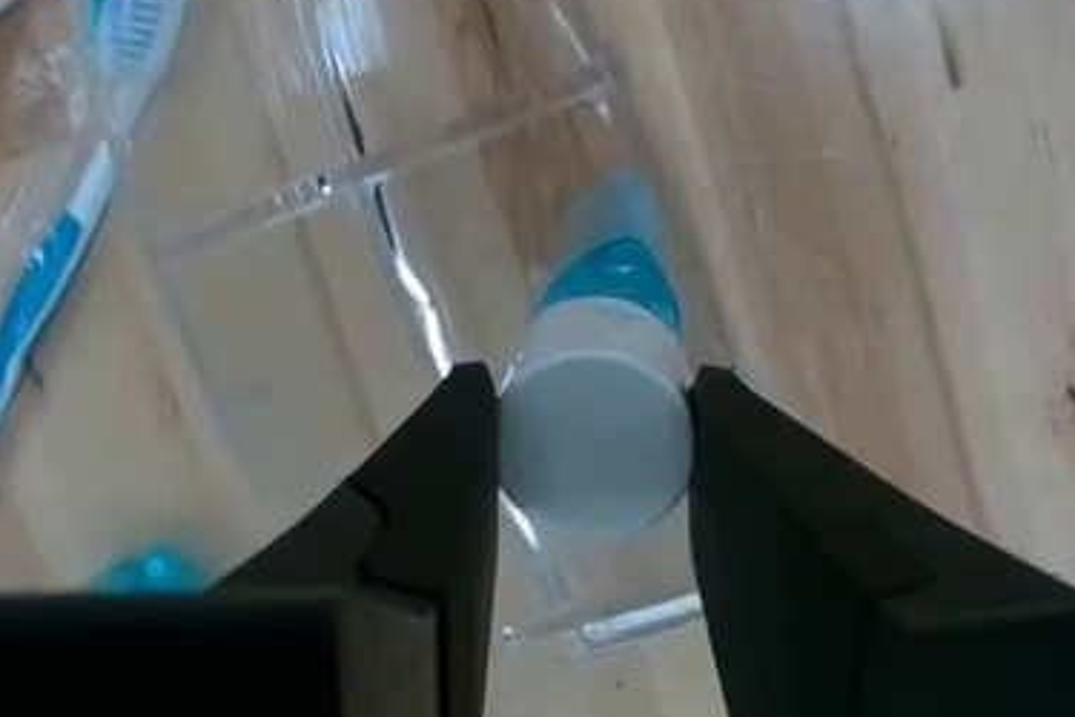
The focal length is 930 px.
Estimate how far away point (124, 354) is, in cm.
21.5
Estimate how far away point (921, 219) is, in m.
0.184
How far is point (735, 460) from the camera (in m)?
0.081
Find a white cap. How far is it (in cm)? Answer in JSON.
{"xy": [594, 397], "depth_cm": 9.5}
